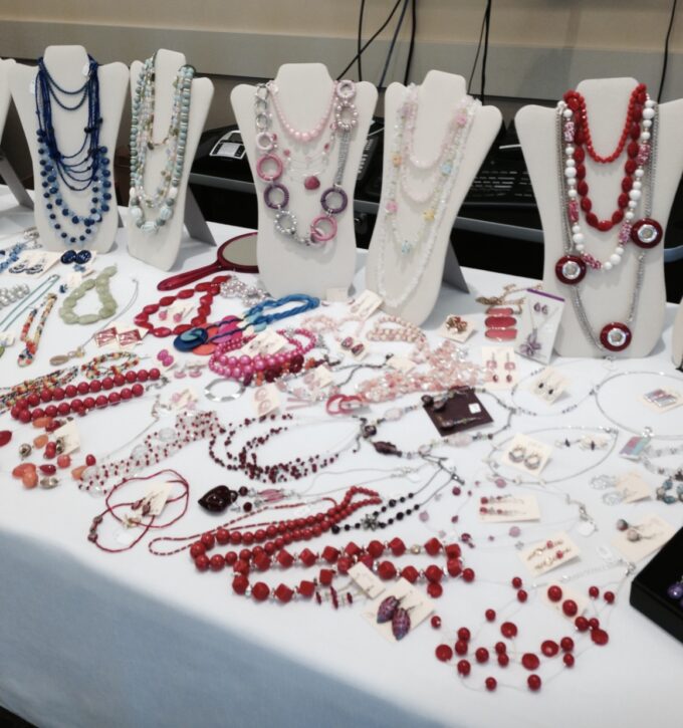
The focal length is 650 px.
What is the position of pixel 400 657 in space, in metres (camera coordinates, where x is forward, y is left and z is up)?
(0.78, -0.07, -0.35)

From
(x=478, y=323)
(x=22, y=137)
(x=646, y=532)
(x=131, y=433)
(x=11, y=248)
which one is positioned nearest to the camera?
(x=646, y=532)

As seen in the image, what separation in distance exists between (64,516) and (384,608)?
0.50 metres

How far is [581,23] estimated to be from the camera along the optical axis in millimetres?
2047

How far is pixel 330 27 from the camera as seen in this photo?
7.91 ft

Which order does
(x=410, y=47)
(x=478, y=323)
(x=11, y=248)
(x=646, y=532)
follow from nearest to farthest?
(x=646, y=532), (x=478, y=323), (x=11, y=248), (x=410, y=47)

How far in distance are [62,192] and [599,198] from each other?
1.33 metres

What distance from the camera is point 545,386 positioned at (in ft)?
3.90

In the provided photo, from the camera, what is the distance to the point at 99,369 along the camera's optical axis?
131 cm

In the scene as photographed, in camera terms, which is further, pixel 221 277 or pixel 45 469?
pixel 221 277

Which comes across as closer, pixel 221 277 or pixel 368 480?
pixel 368 480

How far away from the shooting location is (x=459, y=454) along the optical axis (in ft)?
3.54

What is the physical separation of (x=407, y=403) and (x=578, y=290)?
0.38 m

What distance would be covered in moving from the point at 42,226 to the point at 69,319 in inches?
16.9

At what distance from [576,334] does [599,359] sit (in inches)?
2.8

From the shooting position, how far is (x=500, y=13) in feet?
6.98

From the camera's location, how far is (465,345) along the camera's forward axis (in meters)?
1.34

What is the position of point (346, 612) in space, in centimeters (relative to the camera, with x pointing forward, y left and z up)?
(84, -1, -32)

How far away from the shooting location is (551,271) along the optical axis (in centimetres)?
122

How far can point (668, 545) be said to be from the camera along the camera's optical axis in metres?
0.83

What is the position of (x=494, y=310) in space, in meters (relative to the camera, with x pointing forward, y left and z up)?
(1.44, -0.34, 0.12)

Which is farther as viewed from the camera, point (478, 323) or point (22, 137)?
point (22, 137)

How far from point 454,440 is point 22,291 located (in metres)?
1.13
